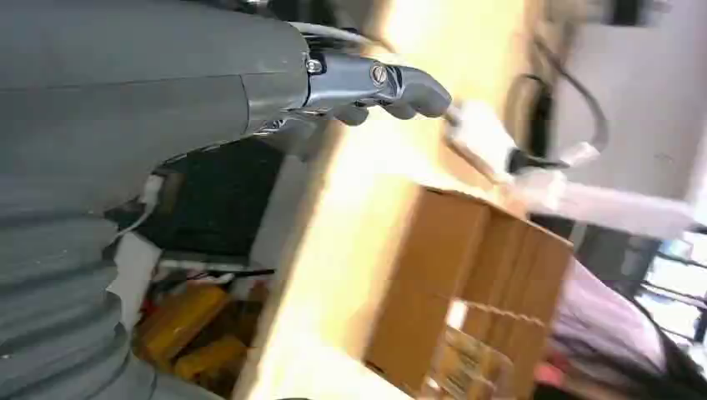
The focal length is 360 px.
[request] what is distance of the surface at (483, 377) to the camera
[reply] Approximately 31.3 cm.
